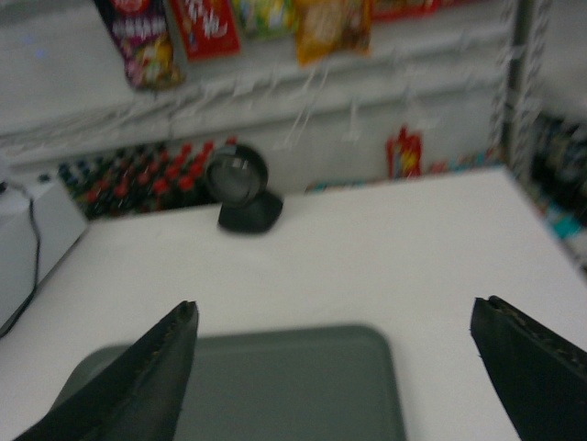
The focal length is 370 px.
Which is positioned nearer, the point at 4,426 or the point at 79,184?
the point at 4,426

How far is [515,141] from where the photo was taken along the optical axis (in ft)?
3.400

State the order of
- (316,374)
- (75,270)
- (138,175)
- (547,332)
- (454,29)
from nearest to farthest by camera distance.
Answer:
(547,332) < (316,374) < (75,270) < (454,29) < (138,175)

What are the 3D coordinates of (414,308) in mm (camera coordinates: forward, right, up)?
(406, 125, -91)

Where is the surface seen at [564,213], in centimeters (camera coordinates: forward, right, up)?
(90.5, 65.3, 3.2)

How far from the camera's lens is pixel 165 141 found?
112.6cm

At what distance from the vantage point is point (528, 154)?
105.1cm

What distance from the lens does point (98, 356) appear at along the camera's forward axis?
418mm

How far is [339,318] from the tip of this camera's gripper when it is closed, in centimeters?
32.6

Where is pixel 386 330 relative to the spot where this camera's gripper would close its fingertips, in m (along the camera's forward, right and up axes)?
(0.290, 0.082, -0.088)

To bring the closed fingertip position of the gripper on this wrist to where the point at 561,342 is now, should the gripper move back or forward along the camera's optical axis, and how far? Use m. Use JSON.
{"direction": "back", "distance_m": 0.019}

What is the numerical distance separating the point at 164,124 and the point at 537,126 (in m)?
1.053

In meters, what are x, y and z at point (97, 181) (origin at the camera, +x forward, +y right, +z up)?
(1.050, -0.587, 0.130)

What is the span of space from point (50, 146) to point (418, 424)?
1.298 m

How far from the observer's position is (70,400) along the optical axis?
2.50 inches

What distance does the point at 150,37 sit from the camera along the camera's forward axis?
0.892 metres

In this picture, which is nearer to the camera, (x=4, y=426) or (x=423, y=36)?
(x=4, y=426)

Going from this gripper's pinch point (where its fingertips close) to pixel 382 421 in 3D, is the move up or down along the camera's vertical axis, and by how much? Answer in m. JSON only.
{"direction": "down", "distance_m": 0.145}

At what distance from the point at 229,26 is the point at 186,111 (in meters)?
0.283

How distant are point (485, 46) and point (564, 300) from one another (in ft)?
2.514

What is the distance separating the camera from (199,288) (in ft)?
1.662

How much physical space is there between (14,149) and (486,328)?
1.474 metres

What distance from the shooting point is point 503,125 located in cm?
103.4

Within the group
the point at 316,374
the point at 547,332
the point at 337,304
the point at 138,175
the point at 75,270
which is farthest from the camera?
the point at 138,175

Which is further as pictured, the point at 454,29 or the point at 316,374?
the point at 454,29

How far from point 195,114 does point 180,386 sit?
107.8 centimetres

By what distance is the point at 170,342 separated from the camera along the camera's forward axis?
0.079 meters
